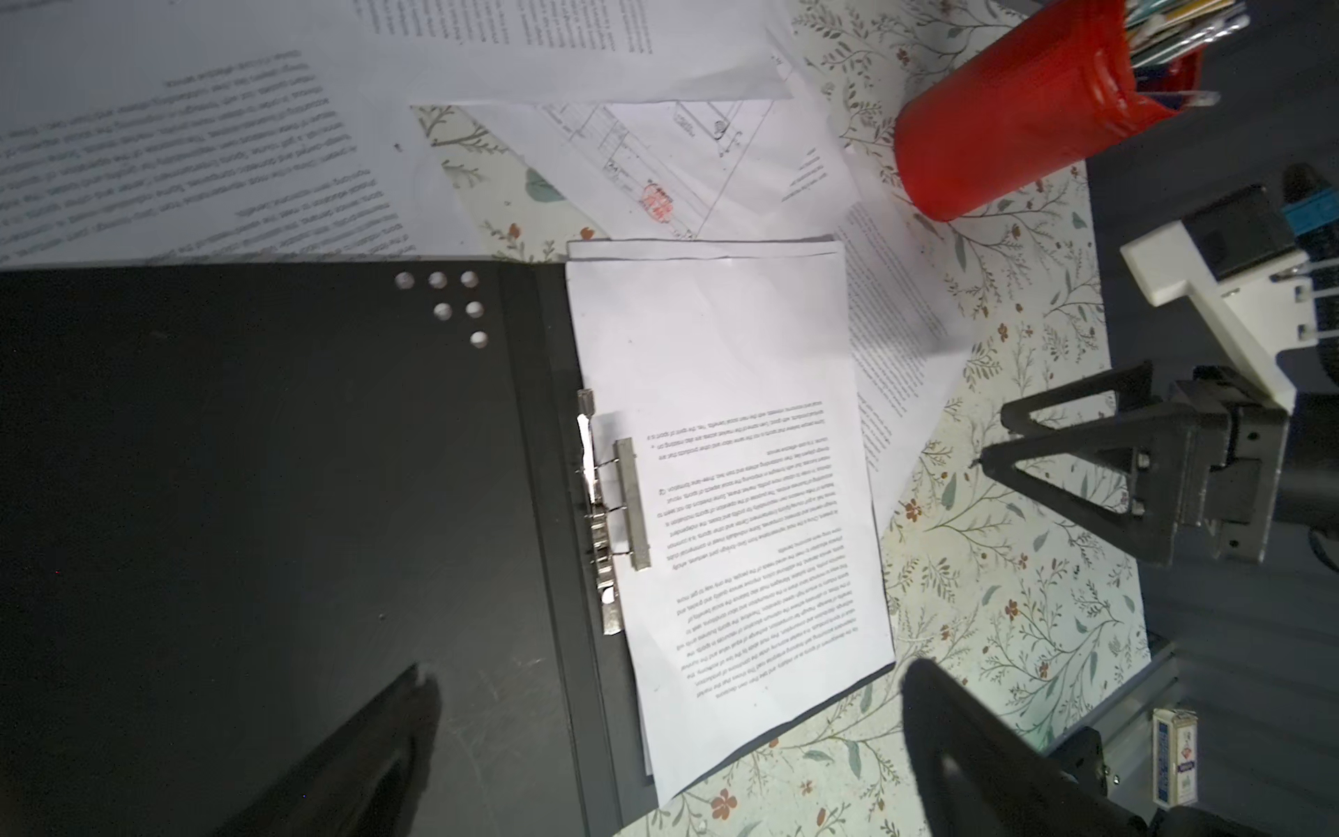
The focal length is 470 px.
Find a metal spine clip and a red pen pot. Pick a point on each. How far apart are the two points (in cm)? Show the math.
Metal spine clip: pixel (625, 457), depth ≈ 26.3 cm
Red pen pot: pixel (1043, 100), depth ≈ 31.2 cm
Gap across the image ≈ 35.0 cm
Depth gap = 31.2 - 26.3 = 4.9 cm
Total distance = √(gap across the image² + depth gap²) = √(35.0² + 4.9²) = 35.3 cm
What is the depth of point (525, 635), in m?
0.25
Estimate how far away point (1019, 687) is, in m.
0.44
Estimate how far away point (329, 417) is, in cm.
21.8
